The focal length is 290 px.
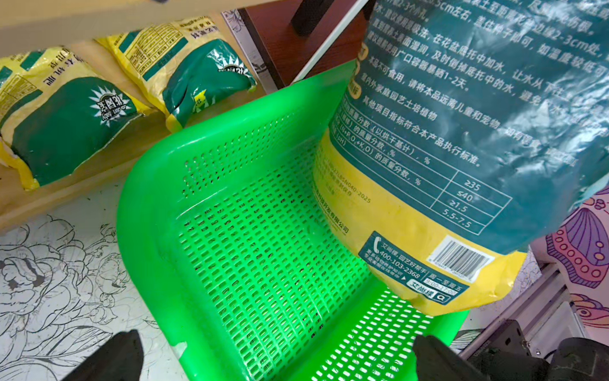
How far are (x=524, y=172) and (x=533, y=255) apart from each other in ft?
1.784

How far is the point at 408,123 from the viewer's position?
186mm

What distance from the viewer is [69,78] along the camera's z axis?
199 mm

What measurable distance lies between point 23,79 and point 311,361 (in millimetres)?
336

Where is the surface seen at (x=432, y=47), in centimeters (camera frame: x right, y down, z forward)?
(7.2, -7.7, 17.2)

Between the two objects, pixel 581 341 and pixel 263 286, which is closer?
pixel 263 286

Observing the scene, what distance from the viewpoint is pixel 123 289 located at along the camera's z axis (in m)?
0.239

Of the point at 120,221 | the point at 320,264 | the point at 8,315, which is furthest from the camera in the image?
the point at 320,264

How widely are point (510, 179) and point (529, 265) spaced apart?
20.86 inches

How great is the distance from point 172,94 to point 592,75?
0.260 meters

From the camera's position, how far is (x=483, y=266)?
20.3 cm

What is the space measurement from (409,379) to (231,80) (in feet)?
0.976

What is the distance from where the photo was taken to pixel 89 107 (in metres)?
0.201

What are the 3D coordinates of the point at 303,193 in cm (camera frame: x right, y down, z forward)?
(-0.4, 0.3, 35.5)

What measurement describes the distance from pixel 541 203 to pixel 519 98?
5.7 centimetres

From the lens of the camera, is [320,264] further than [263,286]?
Yes

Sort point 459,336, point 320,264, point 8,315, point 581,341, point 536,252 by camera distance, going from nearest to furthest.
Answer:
point 8,315 → point 320,264 → point 581,341 → point 459,336 → point 536,252

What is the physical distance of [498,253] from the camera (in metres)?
0.198

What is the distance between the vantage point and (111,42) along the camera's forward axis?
0.755 feet

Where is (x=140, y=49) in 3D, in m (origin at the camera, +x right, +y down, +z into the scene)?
(-0.140, -0.112, 0.230)

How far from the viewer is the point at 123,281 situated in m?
0.241

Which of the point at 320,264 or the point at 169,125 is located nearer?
the point at 169,125

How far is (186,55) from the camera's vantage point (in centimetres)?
23.7
